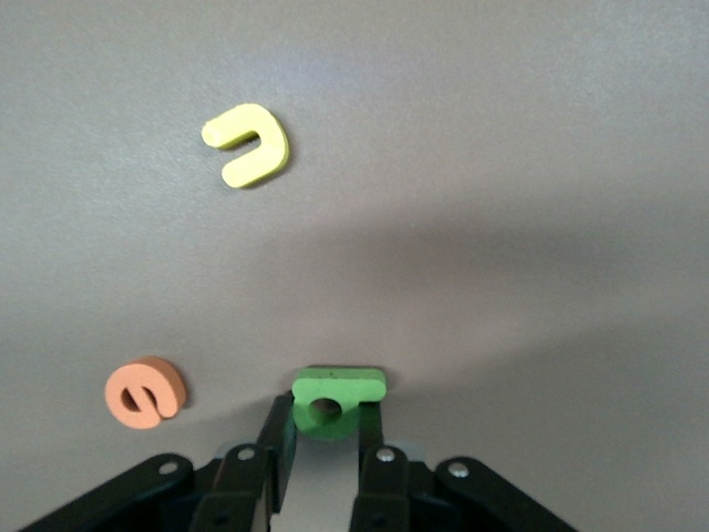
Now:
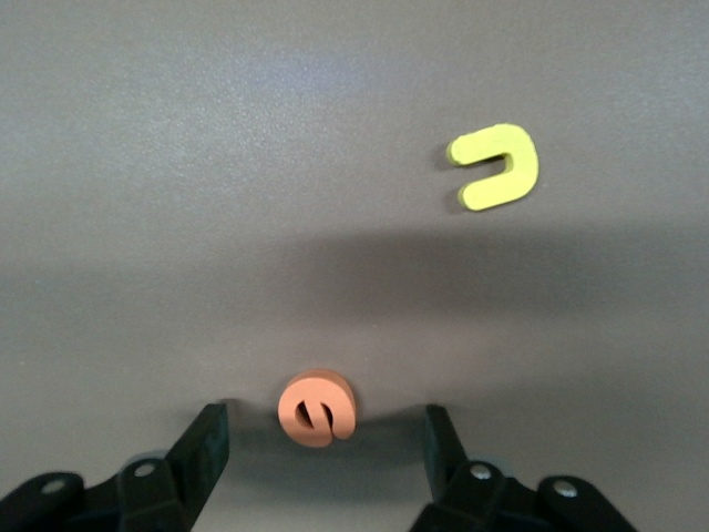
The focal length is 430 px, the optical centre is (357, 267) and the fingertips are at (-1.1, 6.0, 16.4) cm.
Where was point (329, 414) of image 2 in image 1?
[152, 396]
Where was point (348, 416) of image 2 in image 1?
[169, 396]
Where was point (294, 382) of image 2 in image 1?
[116, 371]
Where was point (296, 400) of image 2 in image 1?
[119, 387]
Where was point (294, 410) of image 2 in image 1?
[119, 397]
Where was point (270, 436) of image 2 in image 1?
[103, 422]
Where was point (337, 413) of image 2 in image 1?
[159, 395]
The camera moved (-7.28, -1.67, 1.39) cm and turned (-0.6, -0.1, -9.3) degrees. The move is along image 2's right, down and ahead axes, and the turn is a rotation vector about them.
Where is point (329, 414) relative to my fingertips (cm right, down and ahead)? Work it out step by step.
In image 1: (152, 396)
Lens distortion: small
With the camera's turn undone = (152, 396) rotated by (0.6, 0.1, 9.3) degrees = (136, 356)
Shift in x = 136 - 329 = -193 px
Pixels from centre = 136 - 357 = -221 px
Depth = (focal length · move right - pixels from centre · move ahead) / shift = (430 · (-7.28) - (-221) · 1.39) / (-193) = (-3130.4 - (-307.19)) / (-193) = -2823.21 / (-193) = 14.6 cm
Right of the camera = (x - centre x) · depth / focal length = (329 - 357) · 14.6 / 430 = -1.0 cm
Down from the camera = (y - centre y) · depth / focal length = (414 - 267) · 14.6 / 430 = 5.0 cm
From the fingertips = (right, down, depth) - fingertips = (-1.0, 5.0, 14.6) - (-1.1, 6.0, 16.4) = (0.1, -1.0, -1.8) cm
Between the fingers? maybe
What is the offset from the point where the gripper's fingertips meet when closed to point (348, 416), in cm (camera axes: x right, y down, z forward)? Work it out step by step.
In image 1: (169, 396)
Lens distortion: small
With the camera's turn undone = (169, 396) rotated by (0.6, 0.1, 9.3) degrees = (152, 359)
Shift in x = 152 - 348 = -196 px
Pixels from centre = 152 - 357 = -205 px
Depth = (focal length · move right - pixels from centre · move ahead) / shift = (430 · (-7.28) - (-205) · 1.39) / (-196) = (-3130.4 - (-284.95)) / (-196) = -2845.45 / (-196) = 14.5 cm
Right of the camera = (x - centre x) · depth / focal length = (348 - 357) · 14.5 / 430 = -0.3 cm
Down from the camera = (y - centre y) · depth / focal length = (416 - 267) · 14.5 / 430 = 5.0 cm
From the fingertips = (right, down, depth) - fingertips = (-0.3, 5.0, 14.5) - (-1.1, 6.0, 16.4) = (0.8, -1.0, -1.9) cm
Between the fingers? maybe
